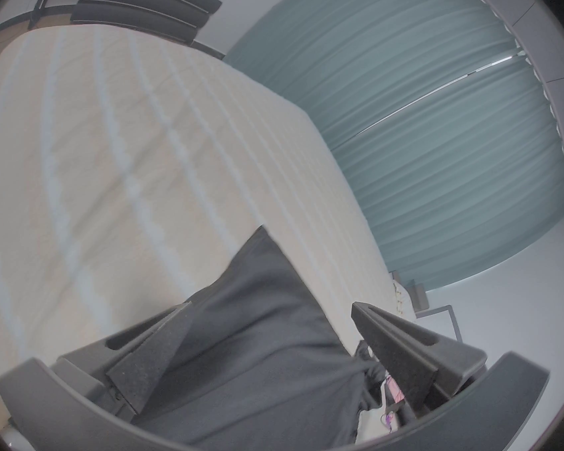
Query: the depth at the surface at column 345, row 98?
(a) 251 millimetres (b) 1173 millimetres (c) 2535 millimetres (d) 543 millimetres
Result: b
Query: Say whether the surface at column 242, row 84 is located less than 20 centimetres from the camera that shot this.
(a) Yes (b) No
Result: b
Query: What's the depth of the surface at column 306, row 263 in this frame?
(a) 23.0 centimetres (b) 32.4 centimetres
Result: b
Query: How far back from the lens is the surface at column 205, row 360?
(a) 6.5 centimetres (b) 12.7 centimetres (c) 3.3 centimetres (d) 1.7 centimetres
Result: b
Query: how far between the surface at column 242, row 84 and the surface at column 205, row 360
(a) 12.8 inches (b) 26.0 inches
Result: b
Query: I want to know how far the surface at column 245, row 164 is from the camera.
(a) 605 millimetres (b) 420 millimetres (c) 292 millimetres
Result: c
